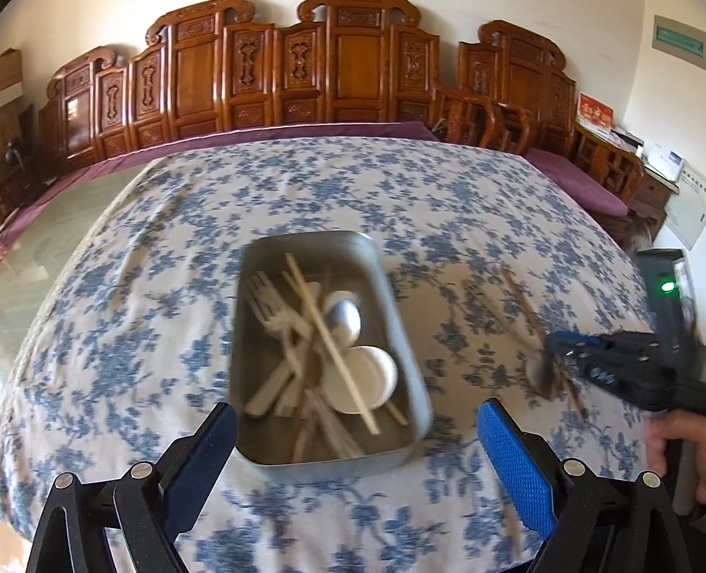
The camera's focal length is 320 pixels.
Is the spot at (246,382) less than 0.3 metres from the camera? Yes.
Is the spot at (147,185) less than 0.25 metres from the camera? No.
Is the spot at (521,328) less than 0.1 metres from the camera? No.
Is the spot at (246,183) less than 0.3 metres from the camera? No.
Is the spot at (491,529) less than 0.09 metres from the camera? No.
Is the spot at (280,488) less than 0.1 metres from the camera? No.
